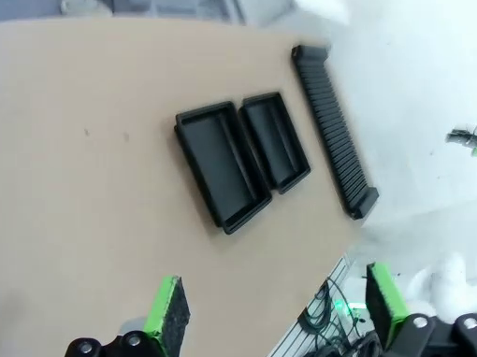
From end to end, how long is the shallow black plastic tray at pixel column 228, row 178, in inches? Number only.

7.5

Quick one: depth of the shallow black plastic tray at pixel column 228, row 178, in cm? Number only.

55.6

